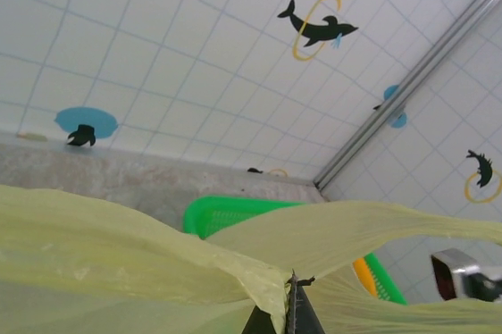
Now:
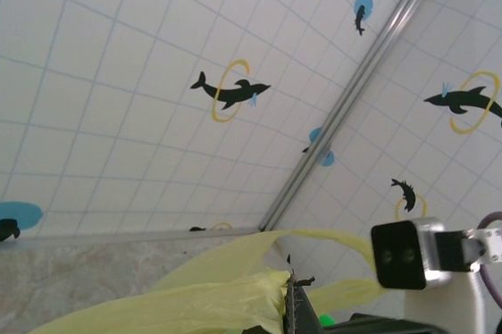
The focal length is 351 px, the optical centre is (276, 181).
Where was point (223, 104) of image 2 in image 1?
[306, 40]
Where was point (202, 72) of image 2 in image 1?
[292, 0]
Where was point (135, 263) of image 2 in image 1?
[196, 189]
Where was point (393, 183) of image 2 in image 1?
[469, 155]
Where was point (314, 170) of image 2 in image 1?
[382, 130]
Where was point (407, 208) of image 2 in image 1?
[480, 183]
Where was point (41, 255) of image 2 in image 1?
[113, 165]
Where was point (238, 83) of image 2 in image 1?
[325, 19]
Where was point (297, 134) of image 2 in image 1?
[372, 88]
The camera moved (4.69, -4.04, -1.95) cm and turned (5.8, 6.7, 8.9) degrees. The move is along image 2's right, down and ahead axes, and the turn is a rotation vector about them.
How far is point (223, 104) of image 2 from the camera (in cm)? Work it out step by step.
Match in image 1: (306, 40)
Lens distortion: small
With the camera's turn undone = (306, 40) rotated by (-5.8, -6.7, -8.9) degrees = (246, 80)
Disparity in y = 80 - 104 = -24 px
Pixels from centre = 80 - 181 = -101 px
Depth = (focal length · move down - pixels from centre · move ahead) / disparity = (351 · (-4.04) - (-101) · (-1.95)) / (-24) = (-1418.04 - 196.95) / (-24) = -1614.99 / (-24) = 67.3 cm
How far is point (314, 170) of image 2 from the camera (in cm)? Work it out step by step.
Match in image 1: (382, 130)
Lens distortion: small
With the camera's turn undone = (382, 130) rotated by (-5.8, -6.7, -8.9) degrees = (332, 155)
Disparity in x = 332 - 314 = 18 px
Pixels from centre = 332 - 276 = 56 px
Depth = (focal length · move right - pixels from centre · move ahead) / disparity = (351 · 4.69 - 56 · (-1.95)) / 18 = (1646.19 - (-109.2)) / 18 = 1755.39 / 18 = 97.5 cm
